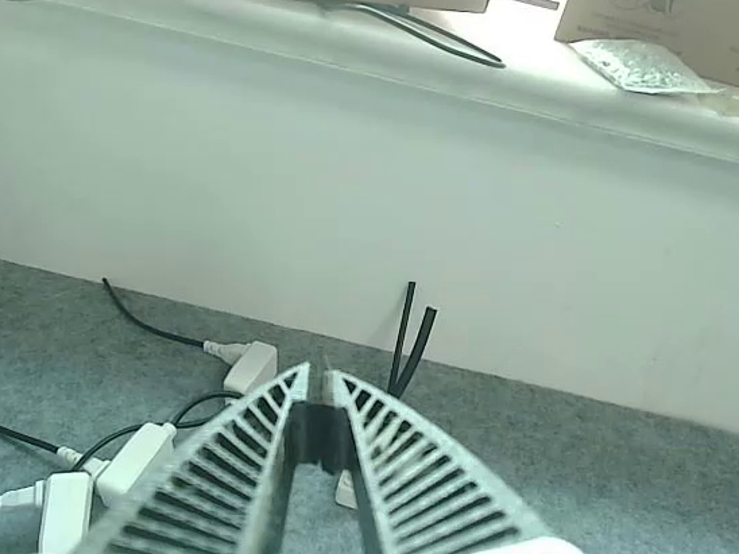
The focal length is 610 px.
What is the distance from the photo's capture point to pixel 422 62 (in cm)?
35.3

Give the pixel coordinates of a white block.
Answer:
(344, 487)

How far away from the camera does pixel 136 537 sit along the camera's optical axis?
0.283ft

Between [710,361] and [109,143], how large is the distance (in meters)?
0.488

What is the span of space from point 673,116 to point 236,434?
33.2 cm

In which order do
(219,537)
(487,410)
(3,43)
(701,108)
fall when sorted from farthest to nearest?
(487,410) > (3,43) > (701,108) > (219,537)

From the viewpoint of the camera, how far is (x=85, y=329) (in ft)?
1.614

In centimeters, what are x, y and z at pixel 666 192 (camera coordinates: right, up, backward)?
(19.6, 5.6, -40.0)

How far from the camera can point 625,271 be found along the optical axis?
17.42 inches

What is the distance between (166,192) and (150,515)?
410 millimetres

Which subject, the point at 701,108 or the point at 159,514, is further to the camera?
the point at 701,108

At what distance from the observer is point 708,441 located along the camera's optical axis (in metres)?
0.507

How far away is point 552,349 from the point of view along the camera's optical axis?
1.633 feet

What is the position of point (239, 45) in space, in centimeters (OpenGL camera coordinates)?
(-7.9, 14.1, -36.9)

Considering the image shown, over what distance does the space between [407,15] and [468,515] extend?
1.093 ft

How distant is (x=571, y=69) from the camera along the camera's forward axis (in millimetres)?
358

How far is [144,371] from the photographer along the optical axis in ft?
1.538

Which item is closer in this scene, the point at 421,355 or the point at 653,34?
the point at 653,34
